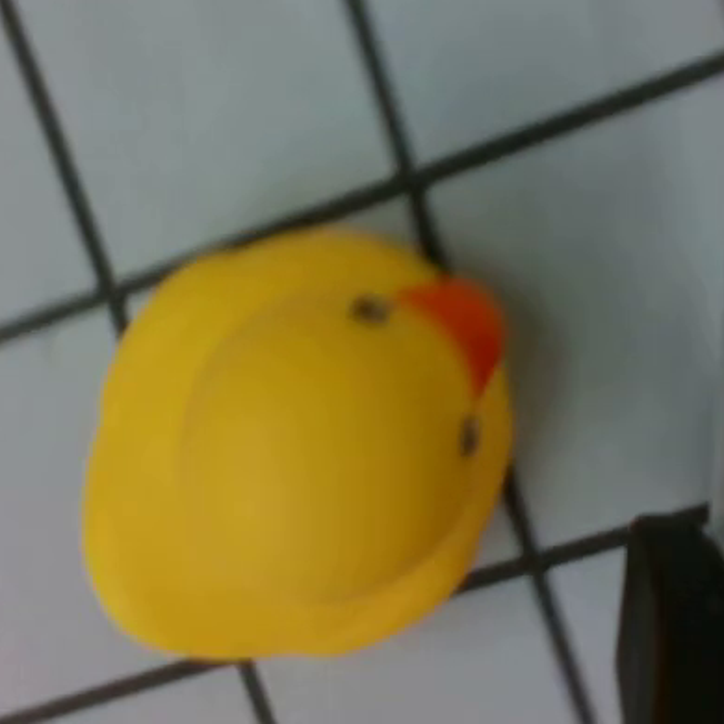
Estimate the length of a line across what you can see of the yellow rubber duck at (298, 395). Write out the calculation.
Real size ≈ 4.8 cm
Edges: (298, 232), (298, 654)
Apparent size = 654 − 232 = 422 px
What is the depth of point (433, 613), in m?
0.147
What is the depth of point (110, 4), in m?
0.142
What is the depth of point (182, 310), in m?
0.128
